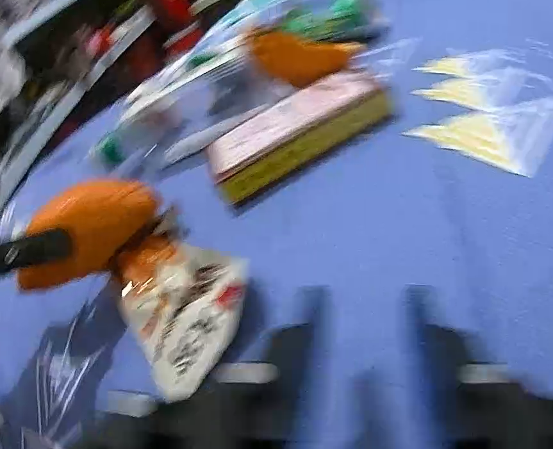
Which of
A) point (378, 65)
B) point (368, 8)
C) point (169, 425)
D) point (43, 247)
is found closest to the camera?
point (169, 425)

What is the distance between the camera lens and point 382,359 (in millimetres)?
136

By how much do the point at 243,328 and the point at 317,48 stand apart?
0.195 meters

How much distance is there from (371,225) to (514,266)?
0.071m

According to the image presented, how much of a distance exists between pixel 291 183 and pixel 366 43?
0.192 metres

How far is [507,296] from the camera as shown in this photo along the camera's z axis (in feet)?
0.405

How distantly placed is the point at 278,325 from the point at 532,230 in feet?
0.379

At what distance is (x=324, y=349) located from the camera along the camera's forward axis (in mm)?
152

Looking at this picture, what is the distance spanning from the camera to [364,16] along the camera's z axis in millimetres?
323

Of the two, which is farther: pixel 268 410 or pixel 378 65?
pixel 378 65

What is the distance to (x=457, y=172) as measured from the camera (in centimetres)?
17.5

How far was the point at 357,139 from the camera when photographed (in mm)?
234

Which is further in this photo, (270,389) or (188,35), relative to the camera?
(188,35)

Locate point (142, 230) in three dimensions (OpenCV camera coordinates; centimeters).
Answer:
(-8.3, 0.4, 23.4)

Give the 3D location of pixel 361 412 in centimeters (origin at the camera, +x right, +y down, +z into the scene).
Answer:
(2.7, 6.7, 12.7)

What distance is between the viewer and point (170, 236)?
0.224 meters

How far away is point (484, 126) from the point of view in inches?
7.33

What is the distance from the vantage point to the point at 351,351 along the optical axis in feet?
0.477

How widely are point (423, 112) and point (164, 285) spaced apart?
178mm

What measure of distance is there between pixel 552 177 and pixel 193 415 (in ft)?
0.546

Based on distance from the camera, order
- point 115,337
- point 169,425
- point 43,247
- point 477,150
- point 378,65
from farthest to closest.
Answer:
point 378,65 > point 115,337 > point 43,247 > point 477,150 > point 169,425

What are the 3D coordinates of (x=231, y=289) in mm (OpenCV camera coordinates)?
(-21, 29, 176)

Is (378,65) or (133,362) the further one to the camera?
(378,65)
